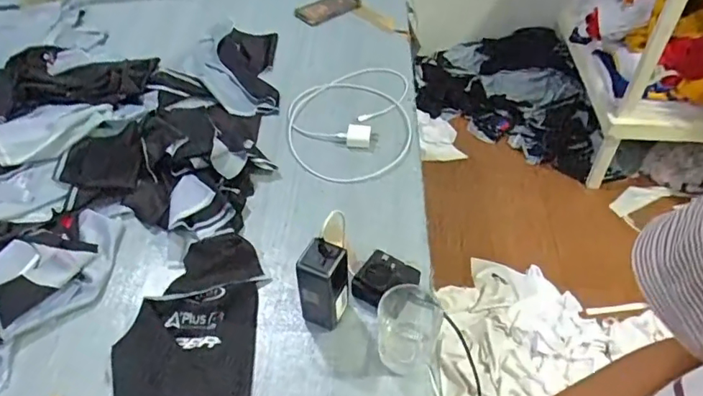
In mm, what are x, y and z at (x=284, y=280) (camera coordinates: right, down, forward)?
(-100, 122, 780)

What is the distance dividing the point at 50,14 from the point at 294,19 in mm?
583

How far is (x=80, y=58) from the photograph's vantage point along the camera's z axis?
1.14m

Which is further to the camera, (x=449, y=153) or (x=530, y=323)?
(x=449, y=153)

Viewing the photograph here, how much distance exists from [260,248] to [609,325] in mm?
1140

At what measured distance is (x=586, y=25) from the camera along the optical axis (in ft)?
6.02

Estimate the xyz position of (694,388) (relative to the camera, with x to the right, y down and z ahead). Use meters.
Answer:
(0.150, 0.083, 0.230)

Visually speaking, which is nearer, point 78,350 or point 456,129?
point 78,350

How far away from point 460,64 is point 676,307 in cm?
204.7

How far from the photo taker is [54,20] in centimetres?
126.4

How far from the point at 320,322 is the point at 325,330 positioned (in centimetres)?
1.3

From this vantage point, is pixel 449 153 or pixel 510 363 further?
pixel 449 153

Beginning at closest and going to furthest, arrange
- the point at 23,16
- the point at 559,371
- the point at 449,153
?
1. the point at 23,16
2. the point at 559,371
3. the point at 449,153

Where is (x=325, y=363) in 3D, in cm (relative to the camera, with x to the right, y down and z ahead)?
(-3.5, 22.0, 69.8)

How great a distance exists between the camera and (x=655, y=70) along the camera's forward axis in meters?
1.57

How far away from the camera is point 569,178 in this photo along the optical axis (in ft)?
6.90

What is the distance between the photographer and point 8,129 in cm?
90.9

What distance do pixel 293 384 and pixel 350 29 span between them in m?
0.87

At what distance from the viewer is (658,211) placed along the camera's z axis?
1869 millimetres

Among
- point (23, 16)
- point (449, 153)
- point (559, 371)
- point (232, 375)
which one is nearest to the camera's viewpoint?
point (232, 375)

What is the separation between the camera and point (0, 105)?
984 mm

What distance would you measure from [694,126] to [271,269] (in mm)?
1511

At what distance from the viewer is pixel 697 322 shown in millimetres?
299
